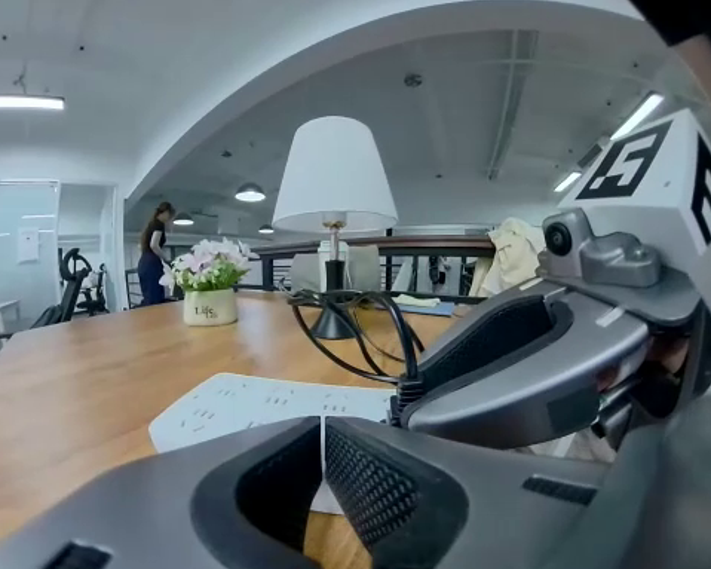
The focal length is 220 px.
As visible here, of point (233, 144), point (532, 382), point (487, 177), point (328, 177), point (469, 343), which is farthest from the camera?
point (487, 177)

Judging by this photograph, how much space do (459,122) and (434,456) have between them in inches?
165.33

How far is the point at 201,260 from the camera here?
0.375 meters

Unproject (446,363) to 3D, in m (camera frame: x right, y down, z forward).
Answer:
(0.048, 0.040, 0.110)

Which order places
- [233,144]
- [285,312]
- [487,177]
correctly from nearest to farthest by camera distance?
[285,312] → [233,144] → [487,177]

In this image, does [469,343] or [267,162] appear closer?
[469,343]

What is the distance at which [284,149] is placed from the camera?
362.6 centimetres

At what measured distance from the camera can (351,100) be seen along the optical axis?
2583 millimetres

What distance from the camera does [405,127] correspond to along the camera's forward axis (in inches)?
124.48

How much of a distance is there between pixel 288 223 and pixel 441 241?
630 mm

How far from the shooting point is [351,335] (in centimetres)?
37.6

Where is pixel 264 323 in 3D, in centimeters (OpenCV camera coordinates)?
(-19.5, 8.2, 45.4)

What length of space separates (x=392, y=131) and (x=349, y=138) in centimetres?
377.9

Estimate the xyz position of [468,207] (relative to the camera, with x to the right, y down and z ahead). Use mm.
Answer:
(2665, -1838, 5015)

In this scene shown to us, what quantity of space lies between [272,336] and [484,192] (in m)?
5.844

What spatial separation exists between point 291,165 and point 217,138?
161.38 inches

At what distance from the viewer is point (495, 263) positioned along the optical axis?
2.292 feet

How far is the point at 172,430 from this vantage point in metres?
0.096

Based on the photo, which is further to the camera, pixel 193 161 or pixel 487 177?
pixel 487 177

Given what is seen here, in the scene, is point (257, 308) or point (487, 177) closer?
point (257, 308)

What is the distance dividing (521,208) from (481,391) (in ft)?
19.931

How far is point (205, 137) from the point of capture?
5.451 ft

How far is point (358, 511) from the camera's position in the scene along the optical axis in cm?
6.6
